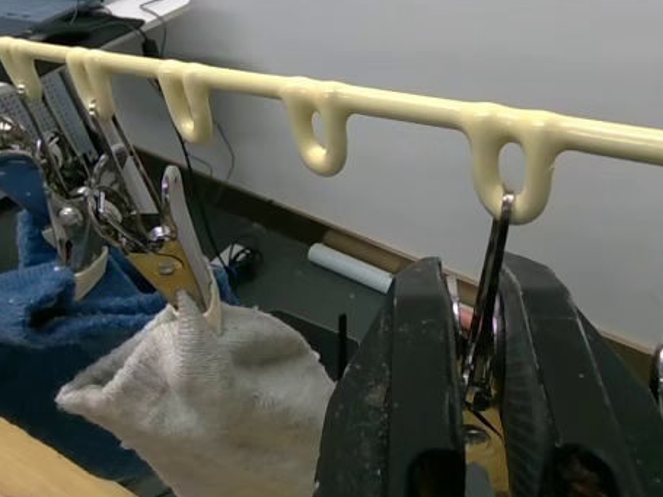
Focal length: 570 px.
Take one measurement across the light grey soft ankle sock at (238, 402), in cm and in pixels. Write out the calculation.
Real size ≈ 7.0 cm
Edge pixels: (170, 486), (297, 332)
Apparent size = sqrt((297 - 170)^2 + (486 - 332)^2) = 200 px
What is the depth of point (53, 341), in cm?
17.7
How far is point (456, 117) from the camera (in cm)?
8.7
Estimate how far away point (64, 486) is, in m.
0.31
